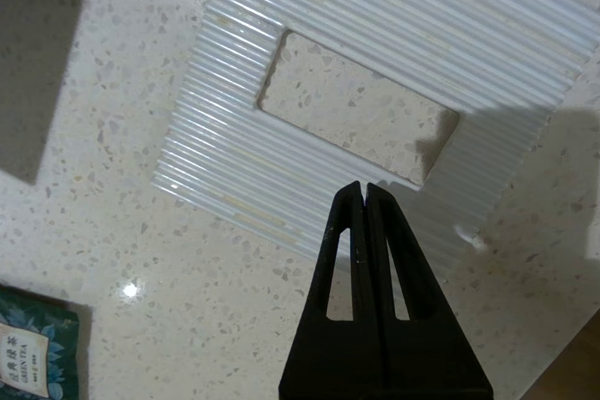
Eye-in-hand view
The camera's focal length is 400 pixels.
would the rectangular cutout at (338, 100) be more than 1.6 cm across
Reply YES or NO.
YES
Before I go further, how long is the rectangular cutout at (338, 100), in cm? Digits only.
6.9
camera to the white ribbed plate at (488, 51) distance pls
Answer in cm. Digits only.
14.0
